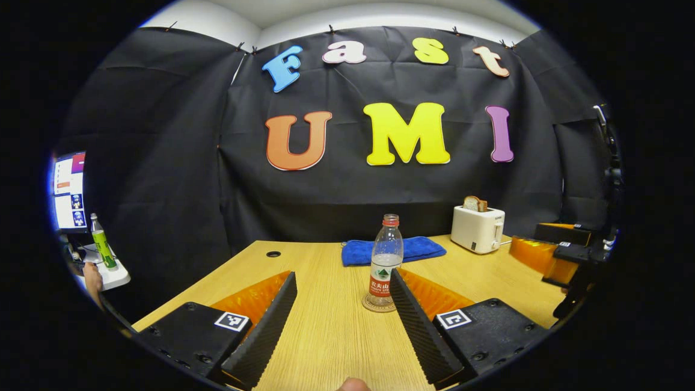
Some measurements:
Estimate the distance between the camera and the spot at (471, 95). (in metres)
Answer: 0.646m
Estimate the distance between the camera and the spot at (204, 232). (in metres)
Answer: 0.629m
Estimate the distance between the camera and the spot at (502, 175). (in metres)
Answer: 0.653m
